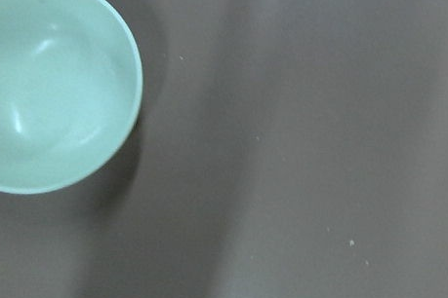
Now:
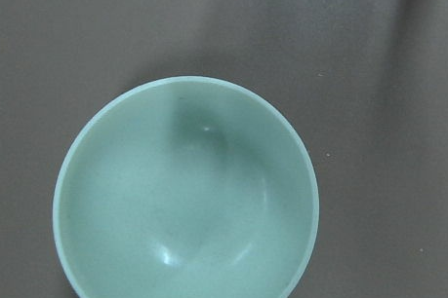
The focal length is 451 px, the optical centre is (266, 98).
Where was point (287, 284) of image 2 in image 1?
[112, 147]
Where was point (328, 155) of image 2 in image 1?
[179, 58]
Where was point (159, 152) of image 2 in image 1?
[29, 50]
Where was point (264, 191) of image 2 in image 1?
[118, 85]
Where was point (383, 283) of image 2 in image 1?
[219, 165]
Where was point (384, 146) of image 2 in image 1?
[228, 52]
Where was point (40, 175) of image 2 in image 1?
out of view
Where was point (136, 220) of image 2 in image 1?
[7, 107]
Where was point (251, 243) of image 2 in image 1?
[104, 128]
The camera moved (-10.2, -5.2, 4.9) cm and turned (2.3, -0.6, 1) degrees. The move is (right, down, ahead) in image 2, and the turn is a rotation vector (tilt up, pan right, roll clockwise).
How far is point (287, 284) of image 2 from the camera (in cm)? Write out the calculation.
Match in image 1: (112, 147)
Lens distortion: small
Without the rotation = (112, 147) rotated by (-2.3, 0.6, -1) degrees = (117, 168)
Shift in x = 117 - 287 = -170 px
Pixels from centre = 117 - 266 = -149 px
Depth = (focal length * move right - pixels from centre * move ahead) / shift = (451 * (-10.2) - (-149) * 4.9) / (-170) = (-4600.2 - (-730.1)) / (-170) = -3870.1 / (-170) = 22.8 cm
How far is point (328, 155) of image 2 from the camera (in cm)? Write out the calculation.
Match in image 1: (179, 58)
Lens distortion: small
Without the rotation = (179, 58) rotated by (-2.3, 0.6, -1) degrees = (184, 78)
Shift in x = 184 - 328 = -144 px
Pixels from centre = 184 - 266 = -82 px
Depth = (focal length * move right - pixels from centre * move ahead) / shift = (451 * (-10.2) - (-82) * 4.9) / (-144) = (-4600.2 - (-401.8)) / (-144) = -4198.4 / (-144) = 29.2 cm
